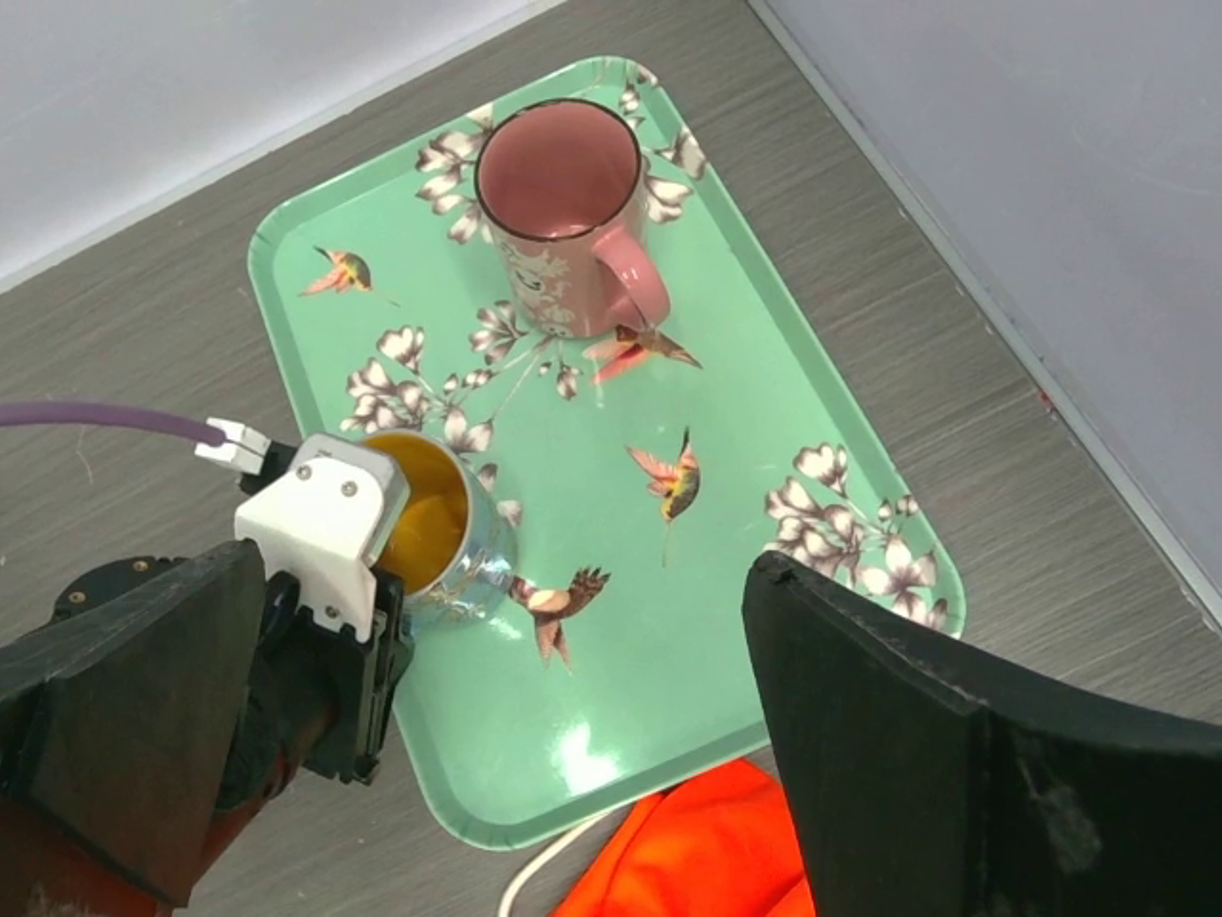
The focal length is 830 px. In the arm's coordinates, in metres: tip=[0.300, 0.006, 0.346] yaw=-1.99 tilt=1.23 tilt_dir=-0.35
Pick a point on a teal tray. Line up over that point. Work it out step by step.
Teal tray: at (545, 740)
Where the gripper would land: (630, 700)
Gap right in the picture ≈ -0.048 m
Gap up in the picture ≈ -0.020 m
Picture right, in the arm's axes = (cos(yaw), sin(yaw)) = (cos(-1.99), sin(-1.99)) = (-0.407, -0.913)
Picture up, in the arm's axes = (-sin(yaw), cos(yaw)) = (0.913, -0.407)
Move = gap right × picture right + gap up × picture up = -0.048 × (-0.407, -0.913) + (-0.020) × (0.913, -0.407) = (0.001, 0.052) m
Target = tip + move = (0.300, 0.006) + (0.001, 0.052) = (0.301, 0.058) m
Length of the move = √(0.001² + 0.052²) = 0.052 m
Lined up before the move (within 0.02 m)? 0.052 ≥ 0.02, so no
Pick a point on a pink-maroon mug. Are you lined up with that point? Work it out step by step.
Pink-maroon mug: at (562, 167)
Where the gripper would land: (630, 700)
Gap right in the picture ≈ -0.016 m
Gap up in the picture ≈ 0.274 m
Picture right, in the arm's axes = (cos(yaw), sin(yaw)) = (cos(-1.99), sin(-1.99)) = (-0.407, -0.913)
Picture up, in the arm's axes = (-sin(yaw), cos(yaw)) = (0.913, -0.407)
Move = gap right × picture right + gap up × picture up = -0.016 × (-0.407, -0.913) + 0.274 × (0.913, -0.407) = (0.257, -0.097) m
Target = tip + move = (0.300, 0.006) + (0.257, -0.097) = (0.557, -0.091) m
Length of the move = √(0.257² + (-0.097)²) = 0.275 m
Lined up (within 0.02 m)? 0.275 ≥ 0.02, so no
